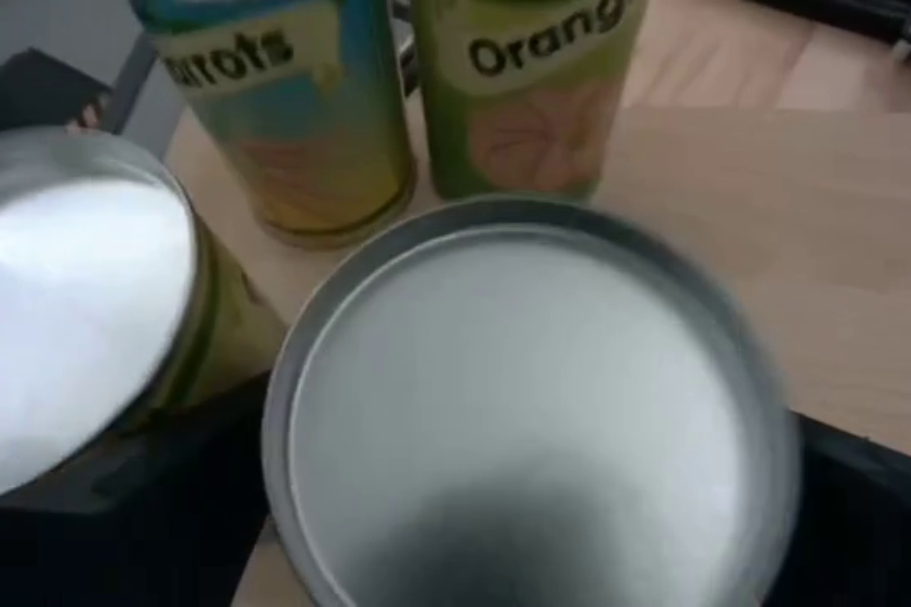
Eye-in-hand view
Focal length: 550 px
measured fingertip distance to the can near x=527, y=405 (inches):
1.2
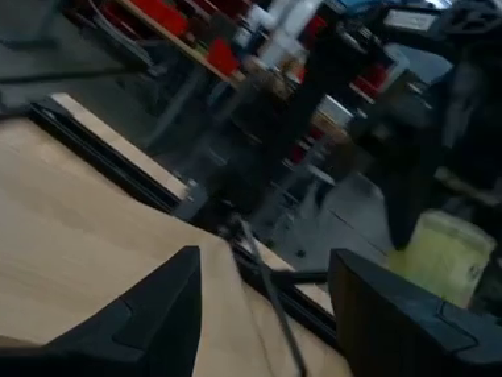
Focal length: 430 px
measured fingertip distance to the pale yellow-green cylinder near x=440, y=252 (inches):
9.4
